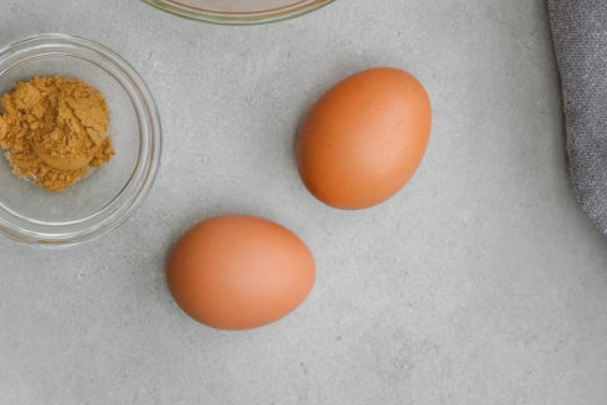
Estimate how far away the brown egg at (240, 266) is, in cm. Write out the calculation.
Endpoints: (165, 273), (316, 273)
Actual span ≈ 5.7 cm
Span in pixels = 316 − 165 = 151 px
Focal length ≈ 2420 px
Distance from the camera = focal length × actual span ÷ span in pixels = 2420 × 5.7 ÷ 151 = 91.4 cm
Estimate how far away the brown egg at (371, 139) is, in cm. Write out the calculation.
Endpoints: (365, 69), (364, 209)
Actual span ≈ 5.3 cm
Span in pixels = √((365 − 364)² + (209 − 69)²) = 140 px
Distance from the camera = focal length × actual span ÷ span in pixels = 2420 × 5.3 ÷ 140 = 91.6 cm
